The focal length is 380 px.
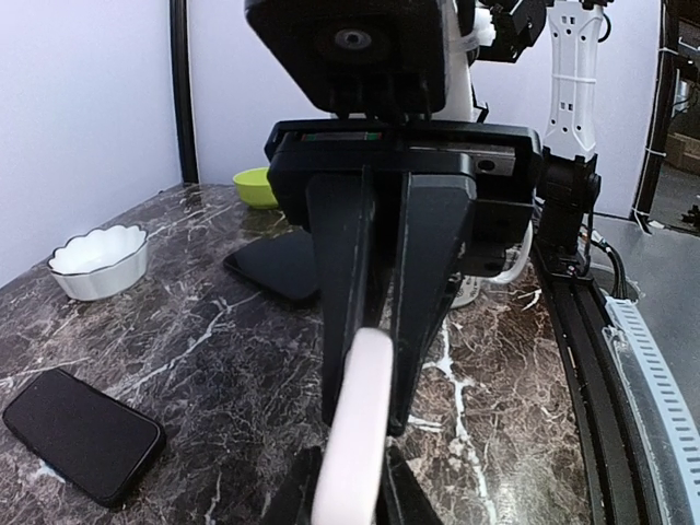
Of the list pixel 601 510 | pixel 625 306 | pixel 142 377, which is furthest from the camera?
pixel 625 306

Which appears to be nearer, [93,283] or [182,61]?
[93,283]

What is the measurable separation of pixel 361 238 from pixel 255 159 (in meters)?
0.757

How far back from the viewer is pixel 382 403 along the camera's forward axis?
3.26 inches

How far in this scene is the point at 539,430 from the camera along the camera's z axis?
9.13 inches

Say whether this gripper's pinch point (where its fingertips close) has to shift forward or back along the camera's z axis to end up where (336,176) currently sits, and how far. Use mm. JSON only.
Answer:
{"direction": "forward", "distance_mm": 37}

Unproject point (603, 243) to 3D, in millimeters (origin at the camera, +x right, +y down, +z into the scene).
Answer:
(389, -31, 464)

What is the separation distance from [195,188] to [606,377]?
0.773 metres

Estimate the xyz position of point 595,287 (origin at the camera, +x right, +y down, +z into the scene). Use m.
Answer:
(0.321, 0.029, 0.399)

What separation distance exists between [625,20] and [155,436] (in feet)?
2.926

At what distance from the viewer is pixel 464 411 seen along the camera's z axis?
255 mm

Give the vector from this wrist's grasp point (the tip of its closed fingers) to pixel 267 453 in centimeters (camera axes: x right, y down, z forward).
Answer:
(-5.2, 7.2, 13.3)

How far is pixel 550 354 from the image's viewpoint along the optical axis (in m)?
0.304

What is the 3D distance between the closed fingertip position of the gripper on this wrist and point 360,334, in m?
0.037

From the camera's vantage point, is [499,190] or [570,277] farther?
[570,277]

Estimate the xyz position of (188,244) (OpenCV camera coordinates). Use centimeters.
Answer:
(-21.7, -2.8, 50.4)

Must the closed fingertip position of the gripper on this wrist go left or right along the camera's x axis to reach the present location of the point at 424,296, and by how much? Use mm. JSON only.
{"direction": "right", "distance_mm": 21}

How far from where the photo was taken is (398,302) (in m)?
0.106

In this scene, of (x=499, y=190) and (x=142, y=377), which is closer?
(x=499, y=190)

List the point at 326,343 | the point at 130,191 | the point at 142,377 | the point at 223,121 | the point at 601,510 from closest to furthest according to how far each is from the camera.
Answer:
the point at 326,343, the point at 601,510, the point at 142,377, the point at 130,191, the point at 223,121

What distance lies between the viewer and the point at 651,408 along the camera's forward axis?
226 mm

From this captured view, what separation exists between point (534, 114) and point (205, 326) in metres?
0.643

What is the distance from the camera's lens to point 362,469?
67 mm

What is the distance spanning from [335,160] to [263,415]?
201mm

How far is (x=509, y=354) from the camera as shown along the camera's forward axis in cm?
30.7

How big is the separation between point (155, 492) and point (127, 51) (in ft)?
2.491

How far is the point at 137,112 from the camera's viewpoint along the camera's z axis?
656mm
